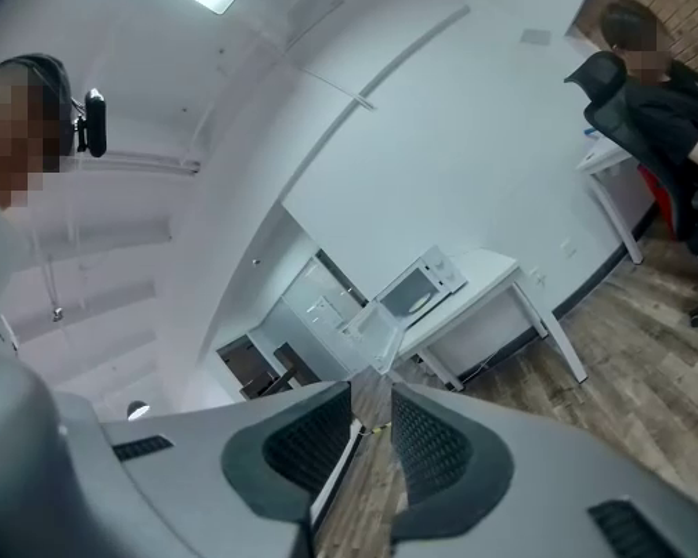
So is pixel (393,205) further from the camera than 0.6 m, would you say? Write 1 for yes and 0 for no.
1
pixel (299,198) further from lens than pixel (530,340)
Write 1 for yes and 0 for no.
1
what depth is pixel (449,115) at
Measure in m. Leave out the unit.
1.13
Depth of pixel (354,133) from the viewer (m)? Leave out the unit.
1.42
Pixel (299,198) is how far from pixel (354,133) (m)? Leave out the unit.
0.69
